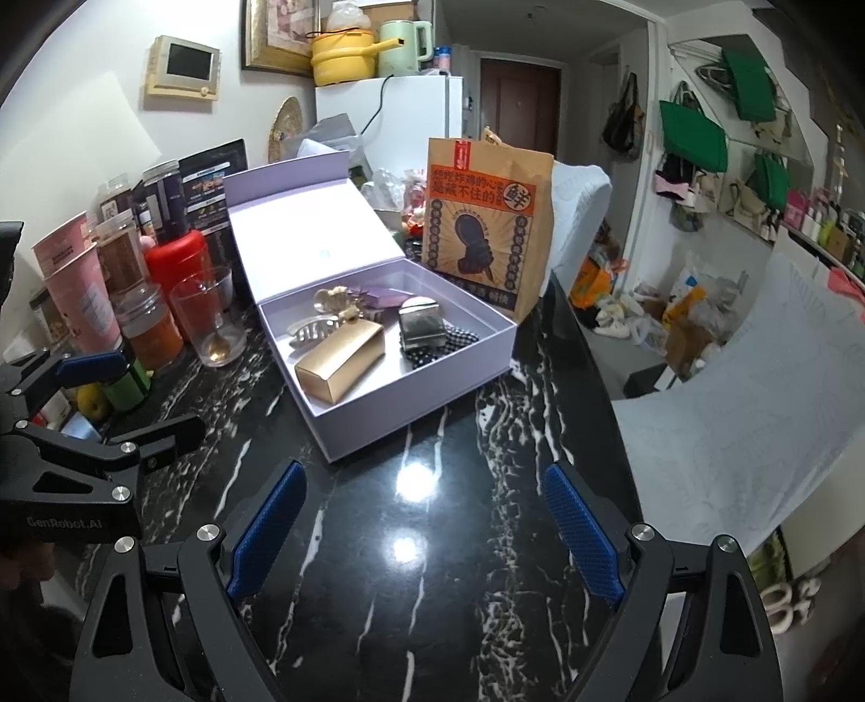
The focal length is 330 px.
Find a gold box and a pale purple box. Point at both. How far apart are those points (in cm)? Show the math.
Gold box: at (328, 371), depth: about 30.3 cm
Pale purple box: at (304, 228), depth: about 44.0 cm
Offset in the image plane: about 23.0 cm
Depth offset = 44.0 - 30.3 = 13.7 cm
Straight-line distance = sqrt(offset in the image plane^2 + depth offset^2) = sqrt(23.0^2 + 13.7^2) = 26.8 cm
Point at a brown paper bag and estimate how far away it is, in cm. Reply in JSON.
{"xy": [487, 233], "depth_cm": 37.8}
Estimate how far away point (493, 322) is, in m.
0.361
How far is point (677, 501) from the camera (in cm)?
46.9
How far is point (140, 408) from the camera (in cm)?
31.2
